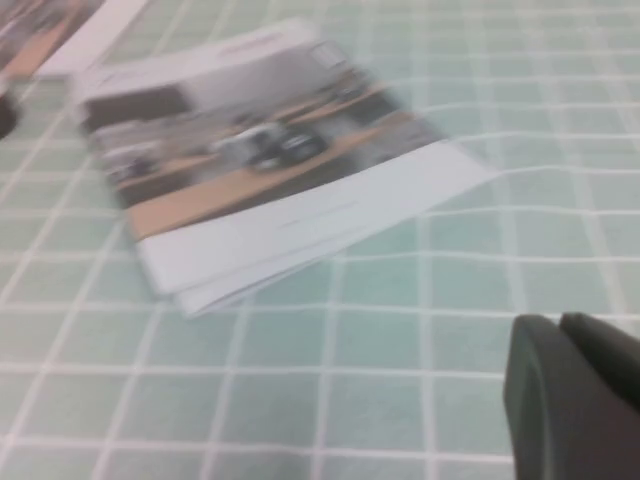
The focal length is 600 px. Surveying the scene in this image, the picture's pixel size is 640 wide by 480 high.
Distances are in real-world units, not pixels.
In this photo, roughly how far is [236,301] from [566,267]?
180 mm

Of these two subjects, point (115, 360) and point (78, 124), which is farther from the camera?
point (78, 124)

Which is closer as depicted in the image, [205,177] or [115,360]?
[115,360]

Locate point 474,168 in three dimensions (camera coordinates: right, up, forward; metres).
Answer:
(0.106, 0.051, 0.396)

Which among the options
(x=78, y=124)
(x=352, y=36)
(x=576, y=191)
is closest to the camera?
(x=576, y=191)

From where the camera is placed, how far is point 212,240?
0.358 metres

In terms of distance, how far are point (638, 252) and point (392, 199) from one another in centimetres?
14.0

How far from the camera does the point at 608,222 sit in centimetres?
35.1

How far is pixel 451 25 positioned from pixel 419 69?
84 millimetres

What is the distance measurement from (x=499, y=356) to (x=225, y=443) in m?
0.134

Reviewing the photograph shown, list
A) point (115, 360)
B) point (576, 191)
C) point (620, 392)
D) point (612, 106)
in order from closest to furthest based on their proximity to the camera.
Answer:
1. point (620, 392)
2. point (115, 360)
3. point (576, 191)
4. point (612, 106)

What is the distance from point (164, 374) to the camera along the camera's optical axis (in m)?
0.300

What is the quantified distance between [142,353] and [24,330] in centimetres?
7.2

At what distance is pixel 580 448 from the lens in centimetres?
6.4

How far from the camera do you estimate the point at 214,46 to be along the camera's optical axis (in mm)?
549

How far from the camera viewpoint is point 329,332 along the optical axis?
0.309m

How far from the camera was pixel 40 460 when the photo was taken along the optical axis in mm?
272

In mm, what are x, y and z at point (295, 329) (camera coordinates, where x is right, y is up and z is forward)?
(-9, -43, 313)

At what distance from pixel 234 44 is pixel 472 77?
214mm

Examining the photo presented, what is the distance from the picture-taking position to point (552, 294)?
1.037 ft

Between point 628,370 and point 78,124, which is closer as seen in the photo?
point 628,370

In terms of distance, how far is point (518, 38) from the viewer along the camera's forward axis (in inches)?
20.38

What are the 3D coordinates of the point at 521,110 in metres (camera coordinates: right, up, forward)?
(0.152, 0.099, 0.441)
